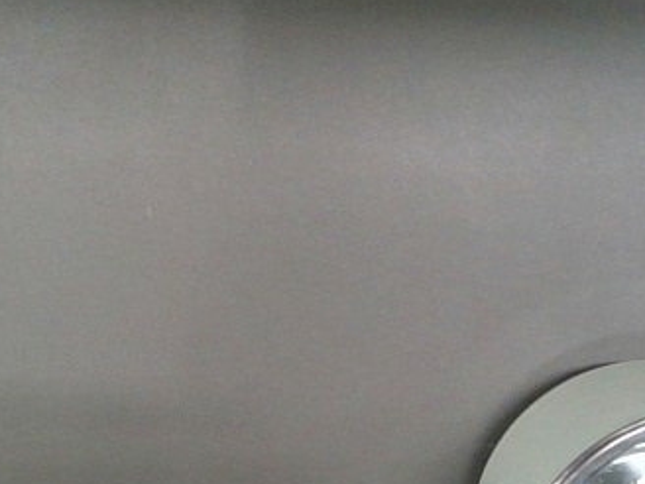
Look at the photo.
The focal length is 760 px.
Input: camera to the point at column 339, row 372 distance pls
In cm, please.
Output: 57.5 centimeters.
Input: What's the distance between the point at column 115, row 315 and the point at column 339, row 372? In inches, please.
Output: 7.0 inches.
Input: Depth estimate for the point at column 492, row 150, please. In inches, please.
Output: 22.4 inches.
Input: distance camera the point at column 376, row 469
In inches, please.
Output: 22.8 inches.
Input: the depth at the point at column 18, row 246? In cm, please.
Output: 57.3 centimeters.
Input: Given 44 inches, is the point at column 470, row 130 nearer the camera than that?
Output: Yes.
